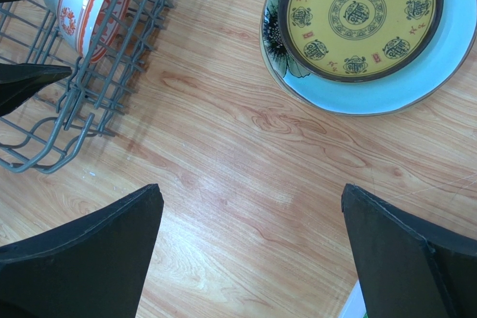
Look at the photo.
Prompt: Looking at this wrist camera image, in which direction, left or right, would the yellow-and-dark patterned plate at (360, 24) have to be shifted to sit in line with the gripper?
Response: left

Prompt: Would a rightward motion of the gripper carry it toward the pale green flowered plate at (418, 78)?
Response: yes

